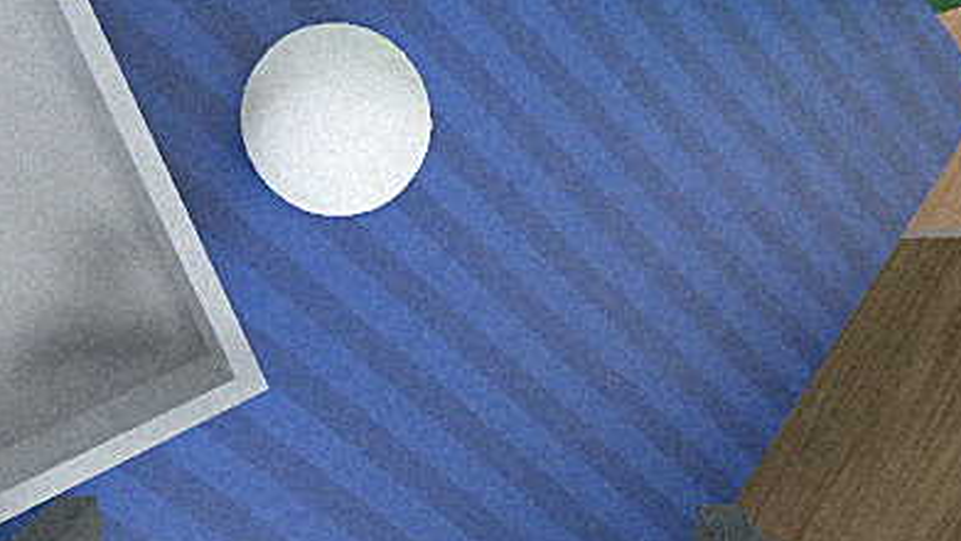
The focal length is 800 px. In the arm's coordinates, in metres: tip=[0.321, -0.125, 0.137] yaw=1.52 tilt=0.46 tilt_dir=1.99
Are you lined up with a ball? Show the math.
Ball: at (335, 119)
Where the gripper would land: (228, 369)
Error right in the image ≈ 0.026 m
Error up in the image ≈ 0.086 m
Image right, in the arm's axes = (cos(yaw), sin(yaw)) = (cos(1.52), sin(1.52)) = (0.051, 0.999)
Image up, in the arm's axes = (-sin(yaw), cos(yaw)) = (-0.999, 0.051)
Move = error right × image right + error up × image up = 0.026 × (0.051, 0.999) + 0.086 × (-0.999, 0.051) = (-0.085, 0.030) m
New position = tip + move = (0.321, -0.125) + (-0.085, 0.030) = (0.236, -0.095) m
Length of the move = √((-0.085)² + 0.030²) = 0.090 m
Lined up (within 0.02 m)? 0.090 ≥ 0.02, so no
